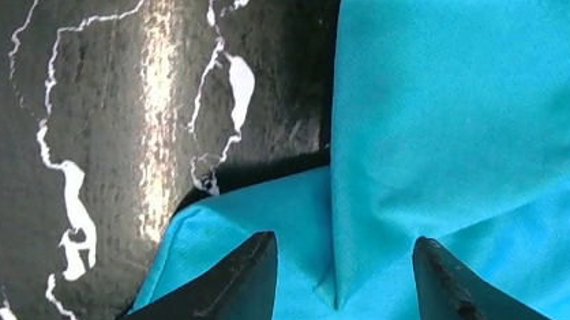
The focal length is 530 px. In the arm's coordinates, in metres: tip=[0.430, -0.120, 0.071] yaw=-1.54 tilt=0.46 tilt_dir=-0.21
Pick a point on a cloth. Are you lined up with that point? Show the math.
Cloth: at (536, 112)
Where the gripper would land: (334, 189)
Offset right in the image ≈ 0.073 m
Offset up in the image ≈ 0.023 m
Image right, in the arm's axes = (cos(yaw), sin(yaw)) = (cos(-1.54), sin(-1.54)) = (0.031, -1.000)
Image up, in the arm's axes = (-sin(yaw), cos(yaw)) = (1.000, 0.031)
Move = offset right × image right + offset up × image up = 0.073 × (0.031, -1.000) + 0.023 × (1.000, 0.031) = (0.025, -0.072) m
New position = tip + move = (0.430, -0.120) + (0.025, -0.072) = (0.455, -0.192) m
Length of the move = √(0.025² + (-0.072)²) = 0.076 m
Lined up (within 0.02 m)? 0.076 ≥ 0.02, so no
